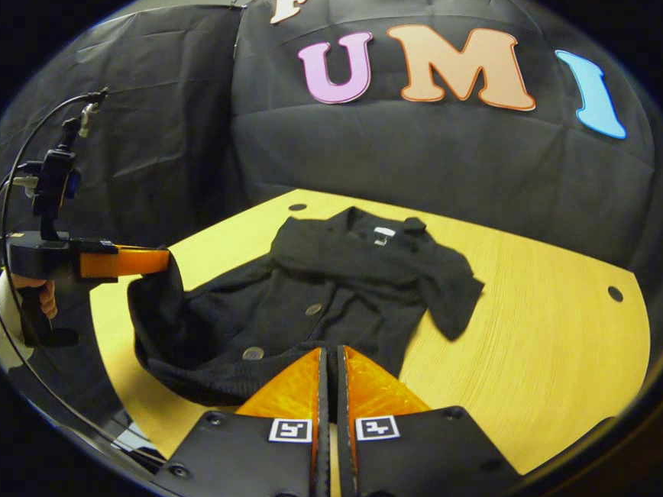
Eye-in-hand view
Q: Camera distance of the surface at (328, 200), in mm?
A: 742 millimeters from the camera.
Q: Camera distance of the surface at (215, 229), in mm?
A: 609 millimeters from the camera.
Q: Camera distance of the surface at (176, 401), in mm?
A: 192 millimeters from the camera.
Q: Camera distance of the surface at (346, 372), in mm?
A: 109 millimeters from the camera.
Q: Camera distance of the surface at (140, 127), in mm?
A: 659 millimeters from the camera.
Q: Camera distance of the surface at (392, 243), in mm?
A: 395 millimeters from the camera.
